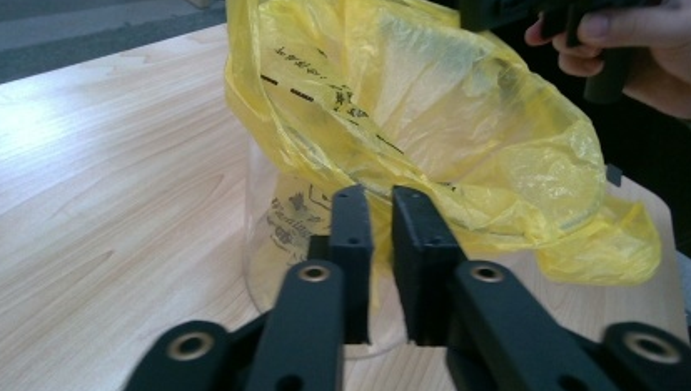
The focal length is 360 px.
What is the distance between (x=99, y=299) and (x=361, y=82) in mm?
196

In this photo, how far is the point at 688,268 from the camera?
4.756 feet

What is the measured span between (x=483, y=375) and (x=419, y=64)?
0.172 m

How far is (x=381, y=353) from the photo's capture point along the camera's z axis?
0.237 meters

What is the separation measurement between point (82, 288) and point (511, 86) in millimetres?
272

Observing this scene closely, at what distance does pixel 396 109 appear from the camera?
0.652 ft

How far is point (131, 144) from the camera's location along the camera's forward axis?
11.34 inches

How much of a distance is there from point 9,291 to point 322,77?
0.697 ft

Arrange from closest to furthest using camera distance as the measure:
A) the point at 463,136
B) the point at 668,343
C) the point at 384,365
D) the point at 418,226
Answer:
the point at 668,343, the point at 418,226, the point at 463,136, the point at 384,365

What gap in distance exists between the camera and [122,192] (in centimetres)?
25.8

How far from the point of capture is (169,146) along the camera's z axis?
0.979ft

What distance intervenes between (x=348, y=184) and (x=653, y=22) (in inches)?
8.31

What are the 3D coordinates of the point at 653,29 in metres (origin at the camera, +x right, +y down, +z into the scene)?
(0.171, -0.092, 0.200)

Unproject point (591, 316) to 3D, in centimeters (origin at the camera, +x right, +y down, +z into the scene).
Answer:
(21.3, 10.5, 31.2)

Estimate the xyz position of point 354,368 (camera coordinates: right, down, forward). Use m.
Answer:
(0.006, 0.109, 0.226)

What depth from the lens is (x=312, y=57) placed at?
0.150 meters

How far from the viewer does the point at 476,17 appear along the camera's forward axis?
191 mm

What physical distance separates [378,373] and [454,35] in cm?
20.7

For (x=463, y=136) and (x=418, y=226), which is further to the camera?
(x=463, y=136)

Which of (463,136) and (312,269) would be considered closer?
(312,269)

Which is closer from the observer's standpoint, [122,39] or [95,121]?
[95,121]

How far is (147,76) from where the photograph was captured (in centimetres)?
34.7

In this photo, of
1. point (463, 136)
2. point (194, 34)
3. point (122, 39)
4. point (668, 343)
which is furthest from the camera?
point (122, 39)
